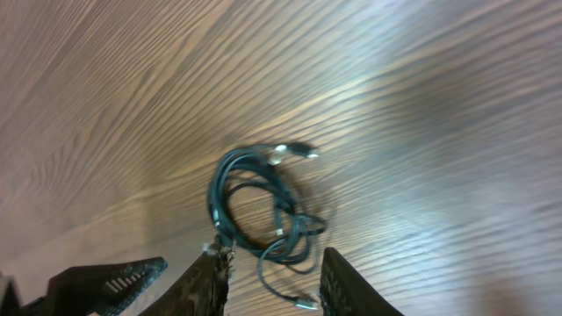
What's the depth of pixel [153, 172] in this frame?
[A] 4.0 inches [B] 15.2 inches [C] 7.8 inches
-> [B]
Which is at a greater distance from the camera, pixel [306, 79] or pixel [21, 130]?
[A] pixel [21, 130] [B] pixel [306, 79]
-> [A]
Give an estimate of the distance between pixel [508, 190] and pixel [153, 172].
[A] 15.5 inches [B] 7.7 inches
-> [A]
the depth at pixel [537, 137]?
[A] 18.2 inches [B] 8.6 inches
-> [B]
